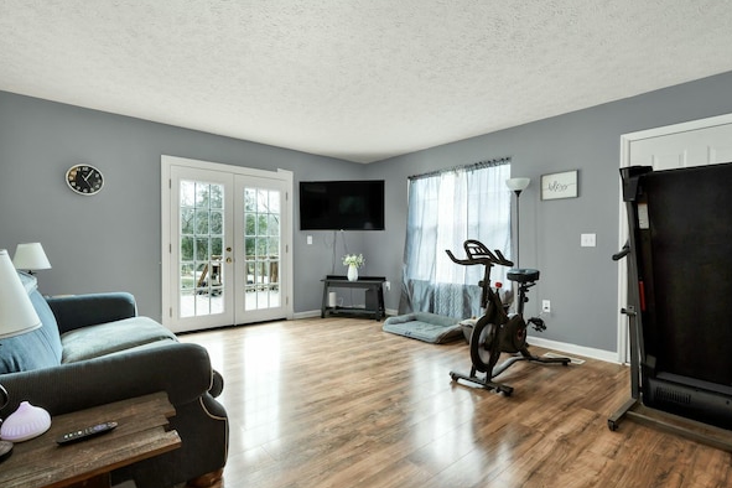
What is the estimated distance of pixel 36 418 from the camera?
1105 mm

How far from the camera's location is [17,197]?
3.44 meters

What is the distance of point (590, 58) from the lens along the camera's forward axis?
105 inches

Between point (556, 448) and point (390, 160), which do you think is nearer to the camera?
point (556, 448)

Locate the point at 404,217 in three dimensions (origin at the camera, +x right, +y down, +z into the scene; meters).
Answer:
(0.57, -0.39, 5.53)

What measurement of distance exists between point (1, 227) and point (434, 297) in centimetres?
457

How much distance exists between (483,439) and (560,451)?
38cm

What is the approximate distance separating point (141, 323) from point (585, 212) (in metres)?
3.96

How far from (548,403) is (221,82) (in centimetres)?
349

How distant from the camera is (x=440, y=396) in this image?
263 centimetres

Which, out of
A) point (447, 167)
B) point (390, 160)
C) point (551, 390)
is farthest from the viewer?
point (390, 160)

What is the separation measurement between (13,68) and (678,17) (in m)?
4.61

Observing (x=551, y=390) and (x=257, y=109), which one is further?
(x=257, y=109)

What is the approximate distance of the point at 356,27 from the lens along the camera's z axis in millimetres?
2323

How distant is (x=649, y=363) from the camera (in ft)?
7.30

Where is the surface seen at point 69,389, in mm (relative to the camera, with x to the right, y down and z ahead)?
(-1007, 497, 1270)

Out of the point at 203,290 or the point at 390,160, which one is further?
the point at 390,160

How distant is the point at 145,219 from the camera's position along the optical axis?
4.14 meters

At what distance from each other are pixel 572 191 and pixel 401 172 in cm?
247

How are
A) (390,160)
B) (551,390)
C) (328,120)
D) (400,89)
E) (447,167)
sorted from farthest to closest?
1. (390,160)
2. (447,167)
3. (328,120)
4. (400,89)
5. (551,390)

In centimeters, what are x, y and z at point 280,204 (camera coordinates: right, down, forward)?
(-119, -54, 525)

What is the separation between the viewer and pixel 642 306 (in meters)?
2.23

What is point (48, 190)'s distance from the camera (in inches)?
141
